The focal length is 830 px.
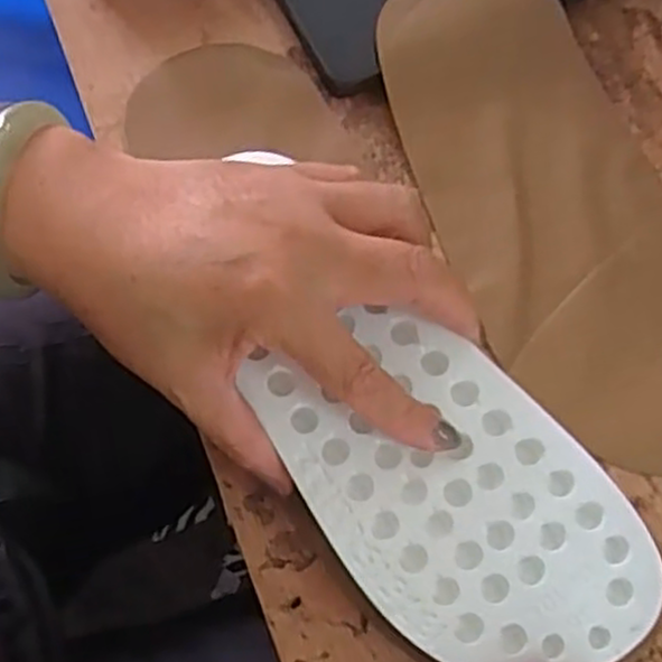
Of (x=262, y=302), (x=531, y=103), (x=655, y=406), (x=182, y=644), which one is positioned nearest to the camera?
(x=262, y=302)

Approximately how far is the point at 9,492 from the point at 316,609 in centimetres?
19.3

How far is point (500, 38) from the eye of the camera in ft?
1.28

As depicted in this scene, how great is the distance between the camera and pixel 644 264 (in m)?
0.37

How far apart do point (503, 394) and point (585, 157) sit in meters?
0.13

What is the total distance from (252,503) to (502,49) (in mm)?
229

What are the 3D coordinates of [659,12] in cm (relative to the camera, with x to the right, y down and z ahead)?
(15.3, -14.8, 42.0)

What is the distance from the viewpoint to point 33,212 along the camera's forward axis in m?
0.28

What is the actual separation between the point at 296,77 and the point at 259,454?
184 millimetres

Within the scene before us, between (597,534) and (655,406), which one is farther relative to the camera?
(655,406)

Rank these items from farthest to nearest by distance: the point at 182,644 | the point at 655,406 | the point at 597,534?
the point at 182,644, the point at 655,406, the point at 597,534

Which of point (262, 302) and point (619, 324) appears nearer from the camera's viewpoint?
point (262, 302)

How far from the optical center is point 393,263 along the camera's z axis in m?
0.29

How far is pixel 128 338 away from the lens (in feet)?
0.92

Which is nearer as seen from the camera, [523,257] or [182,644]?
[523,257]

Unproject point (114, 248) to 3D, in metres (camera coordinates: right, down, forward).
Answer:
(-0.071, -0.027, 0.271)

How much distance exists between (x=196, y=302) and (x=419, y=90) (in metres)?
0.17

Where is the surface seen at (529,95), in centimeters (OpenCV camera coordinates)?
(8.7, -10.3, 38.8)

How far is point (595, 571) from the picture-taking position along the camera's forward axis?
0.30 m

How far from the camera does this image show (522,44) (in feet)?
1.29

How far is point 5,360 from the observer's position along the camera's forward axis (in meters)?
0.47

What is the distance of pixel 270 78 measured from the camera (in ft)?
1.28

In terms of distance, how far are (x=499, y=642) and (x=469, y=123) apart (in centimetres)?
22.0
